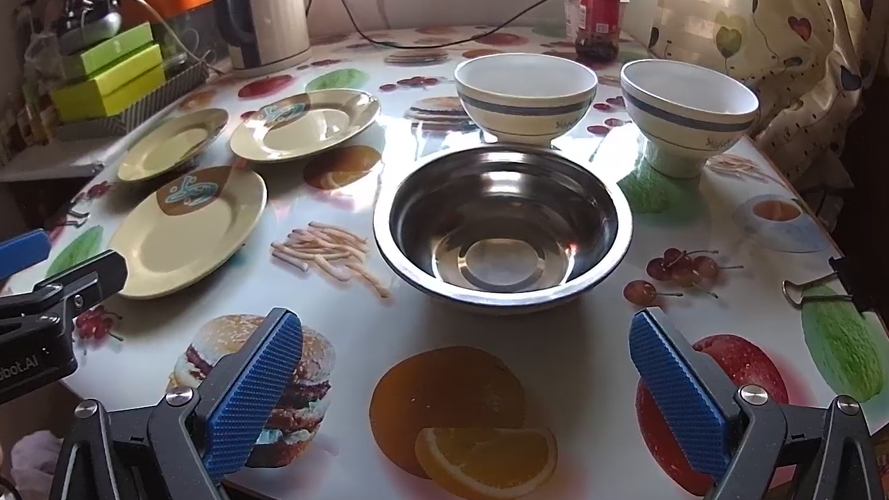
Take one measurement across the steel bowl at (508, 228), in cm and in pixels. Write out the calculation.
True size ≈ 12.5 cm
Opposite edges: (374, 228), (632, 228)
Apparent size = 632 − 374 = 258 px
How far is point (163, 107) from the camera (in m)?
0.50
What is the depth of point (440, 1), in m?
0.70
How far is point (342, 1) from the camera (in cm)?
70.4
